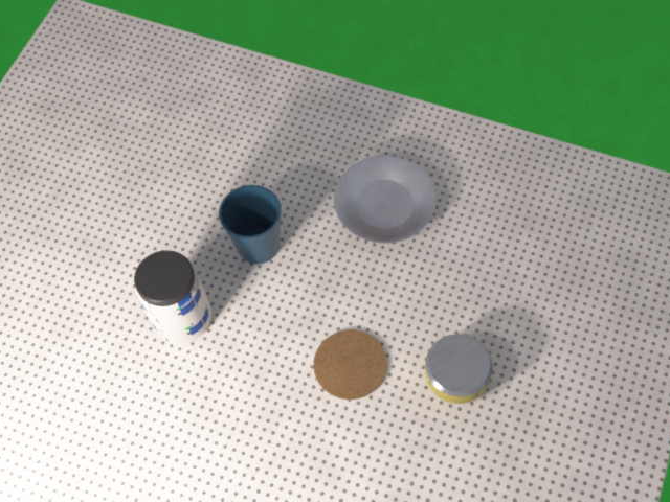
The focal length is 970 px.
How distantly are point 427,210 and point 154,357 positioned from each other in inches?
16.54

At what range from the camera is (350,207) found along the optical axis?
1359mm

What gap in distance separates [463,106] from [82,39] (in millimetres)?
996

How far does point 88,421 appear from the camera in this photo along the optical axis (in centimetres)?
124.0

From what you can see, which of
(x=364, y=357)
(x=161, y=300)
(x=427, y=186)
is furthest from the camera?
(x=427, y=186)

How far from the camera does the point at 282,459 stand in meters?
1.204

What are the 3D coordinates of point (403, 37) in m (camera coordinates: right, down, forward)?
(0.168, -0.524, 2.355)

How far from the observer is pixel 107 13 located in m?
1.563

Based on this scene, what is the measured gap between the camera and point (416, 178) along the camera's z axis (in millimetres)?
1372

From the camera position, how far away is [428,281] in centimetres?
130.9

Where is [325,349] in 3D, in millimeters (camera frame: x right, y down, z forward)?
(-13, 130, 1265)

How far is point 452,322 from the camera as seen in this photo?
1279mm

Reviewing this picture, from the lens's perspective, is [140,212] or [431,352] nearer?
[431,352]

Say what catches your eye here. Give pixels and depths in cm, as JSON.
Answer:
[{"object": "cup", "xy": [252, 220], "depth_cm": 133.9}, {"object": "coaster", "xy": [350, 364], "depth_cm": 125.4}, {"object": "plate", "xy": [384, 199], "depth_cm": 136.9}, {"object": "can", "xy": [459, 368], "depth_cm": 121.1}]

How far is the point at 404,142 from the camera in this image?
1417mm

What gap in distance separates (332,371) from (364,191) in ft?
0.904

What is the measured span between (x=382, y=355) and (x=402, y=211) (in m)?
0.218

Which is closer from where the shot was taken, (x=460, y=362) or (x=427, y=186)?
(x=460, y=362)
